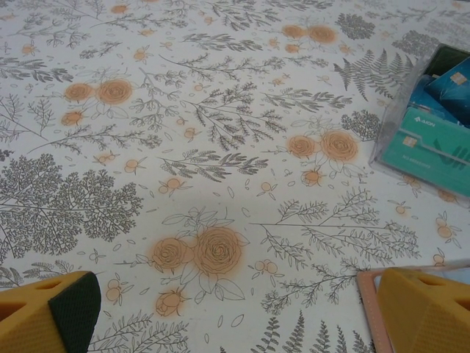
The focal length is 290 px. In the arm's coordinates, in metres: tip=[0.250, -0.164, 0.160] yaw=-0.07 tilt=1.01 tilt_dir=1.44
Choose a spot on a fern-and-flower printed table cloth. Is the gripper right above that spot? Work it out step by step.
Fern-and-flower printed table cloth: at (186, 140)
Where the gripper would land: (221, 326)
Offset right in the picture: about -0.039 m
Offset up in the picture: about 0.176 m
Picture right, in the arm's axes = (cos(yaw), sin(yaw)) = (cos(-0.07), sin(-0.07)) = (0.998, -0.070)
Picture up, in the arm's axes = (-sin(yaw), cos(yaw)) = (0.070, 0.998)
Move = offset right * picture right + offset up * picture up = -0.039 * (0.998, -0.070) + 0.176 * (0.070, 0.998) = (-0.027, 0.178) m
Target = tip + move = (0.250, -0.164) + (-0.027, 0.178) = (0.223, 0.014) m
Distance to move = sqrt((-0.027)^2 + 0.178^2) = 0.180 m
Lined up (within 0.02 m)? 0.180 >= 0.02, so no
